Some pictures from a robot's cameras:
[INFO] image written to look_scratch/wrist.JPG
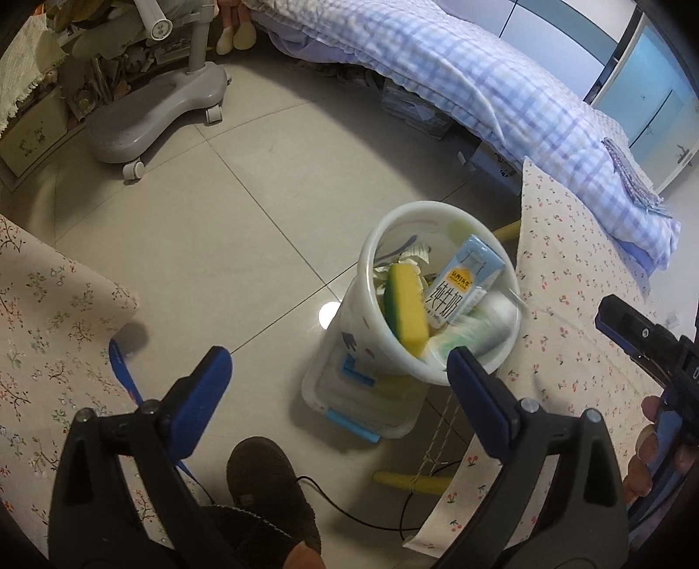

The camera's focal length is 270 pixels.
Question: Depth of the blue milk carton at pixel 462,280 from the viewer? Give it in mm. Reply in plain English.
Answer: About 262 mm from the camera.

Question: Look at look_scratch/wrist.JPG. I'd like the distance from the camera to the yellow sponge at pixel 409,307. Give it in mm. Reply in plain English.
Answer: Depth: 233 mm.

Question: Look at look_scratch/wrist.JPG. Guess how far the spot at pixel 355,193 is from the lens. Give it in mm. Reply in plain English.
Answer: 663 mm or so.

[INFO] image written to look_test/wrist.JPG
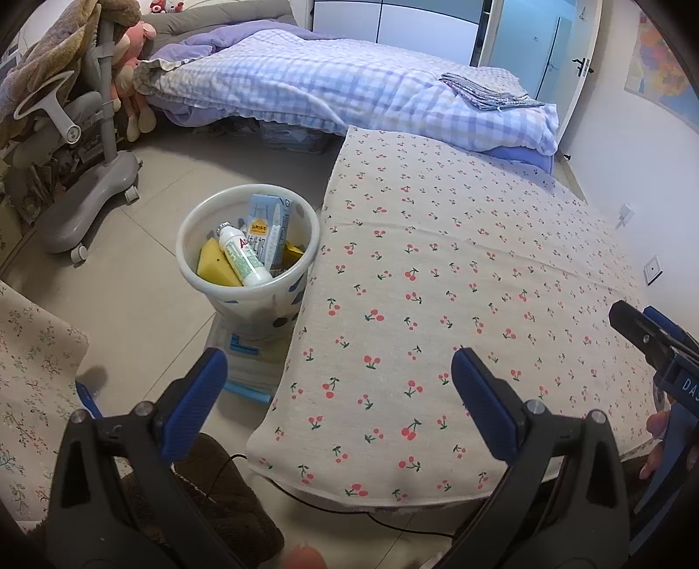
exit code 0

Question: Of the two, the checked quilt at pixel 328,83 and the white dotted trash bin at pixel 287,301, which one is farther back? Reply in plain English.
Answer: The checked quilt, I'd say.

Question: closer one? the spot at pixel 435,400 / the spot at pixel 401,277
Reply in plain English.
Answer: The spot at pixel 435,400 is nearer the lens.

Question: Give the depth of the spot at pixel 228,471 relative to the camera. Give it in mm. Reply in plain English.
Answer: Depth: 338 mm.

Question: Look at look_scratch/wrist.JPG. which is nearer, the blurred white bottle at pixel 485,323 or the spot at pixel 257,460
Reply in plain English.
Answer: The blurred white bottle at pixel 485,323 is closest.

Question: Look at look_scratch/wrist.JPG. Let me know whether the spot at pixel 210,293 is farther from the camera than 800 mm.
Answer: No

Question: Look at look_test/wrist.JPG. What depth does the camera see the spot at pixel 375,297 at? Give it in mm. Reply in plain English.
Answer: Close to 261 mm.

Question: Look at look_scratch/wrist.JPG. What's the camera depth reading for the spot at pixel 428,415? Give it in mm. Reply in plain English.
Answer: 469 mm.

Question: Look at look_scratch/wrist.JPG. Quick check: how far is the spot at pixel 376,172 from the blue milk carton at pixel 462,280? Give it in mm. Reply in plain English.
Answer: 534 mm

